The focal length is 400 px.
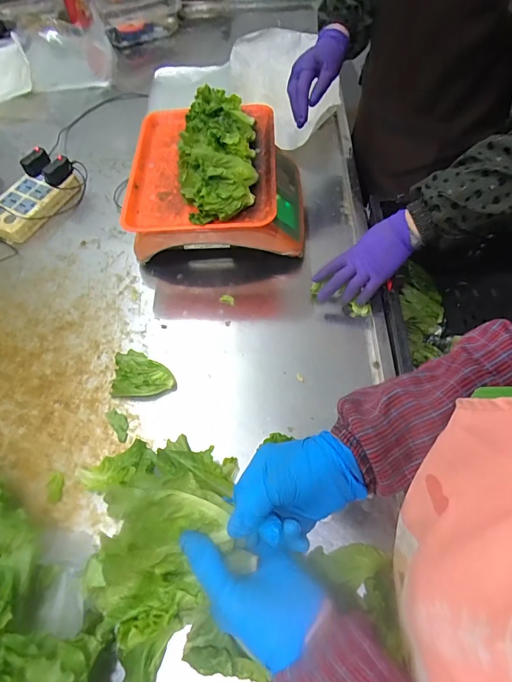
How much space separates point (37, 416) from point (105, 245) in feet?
1.10

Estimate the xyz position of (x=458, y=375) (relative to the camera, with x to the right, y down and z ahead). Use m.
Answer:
(0.168, 0.029, 0.334)

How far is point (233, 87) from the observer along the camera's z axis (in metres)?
0.91

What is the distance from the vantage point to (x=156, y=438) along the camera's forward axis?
559mm

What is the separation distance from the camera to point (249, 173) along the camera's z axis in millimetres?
601

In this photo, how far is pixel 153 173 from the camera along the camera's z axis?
2.184 feet

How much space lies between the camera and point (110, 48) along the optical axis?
105.4 centimetres

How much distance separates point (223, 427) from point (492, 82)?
0.61 metres

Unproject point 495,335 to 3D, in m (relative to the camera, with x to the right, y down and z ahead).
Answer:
(0.213, -0.005, 0.359)

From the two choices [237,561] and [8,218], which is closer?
[237,561]

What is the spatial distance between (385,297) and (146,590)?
1.590 feet

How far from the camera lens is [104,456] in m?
0.55

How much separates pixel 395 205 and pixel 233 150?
296mm

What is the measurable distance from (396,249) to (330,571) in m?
0.42

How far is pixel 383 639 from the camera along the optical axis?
0.43 meters

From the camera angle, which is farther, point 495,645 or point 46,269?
point 46,269

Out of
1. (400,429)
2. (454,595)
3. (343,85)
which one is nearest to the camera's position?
(454,595)

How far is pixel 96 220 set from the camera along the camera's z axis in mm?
775

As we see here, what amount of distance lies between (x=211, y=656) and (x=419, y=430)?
314mm

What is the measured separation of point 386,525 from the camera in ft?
1.60

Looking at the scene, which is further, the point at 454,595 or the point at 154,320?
the point at 154,320

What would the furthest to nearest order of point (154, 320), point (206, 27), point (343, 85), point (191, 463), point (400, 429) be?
1. point (206, 27)
2. point (343, 85)
3. point (154, 320)
4. point (191, 463)
5. point (400, 429)

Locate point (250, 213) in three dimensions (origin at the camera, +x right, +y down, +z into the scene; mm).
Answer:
(-8, -192, 604)
